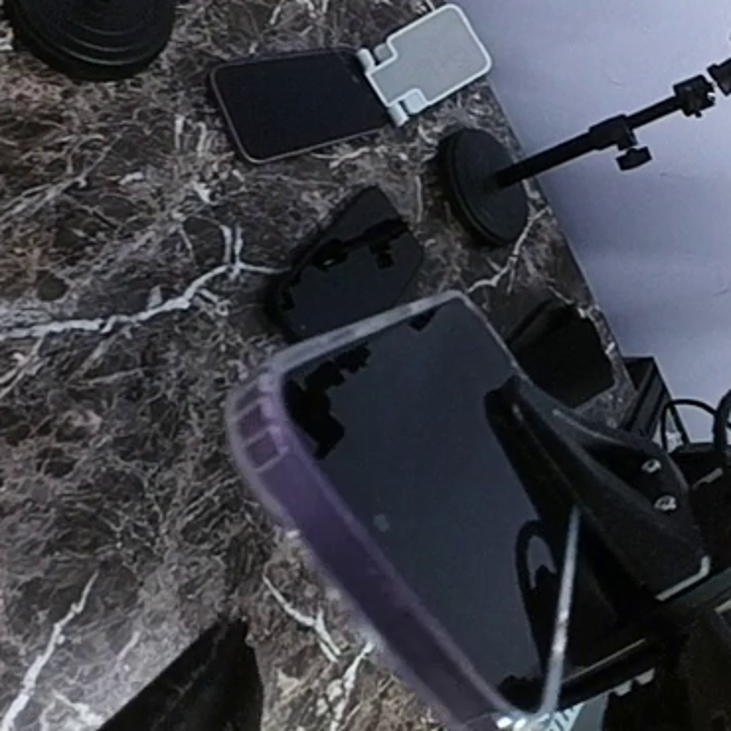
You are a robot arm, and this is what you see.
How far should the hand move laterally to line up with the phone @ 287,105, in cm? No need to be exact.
12 cm to the left
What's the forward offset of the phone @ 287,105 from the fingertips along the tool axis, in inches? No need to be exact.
About 15 in
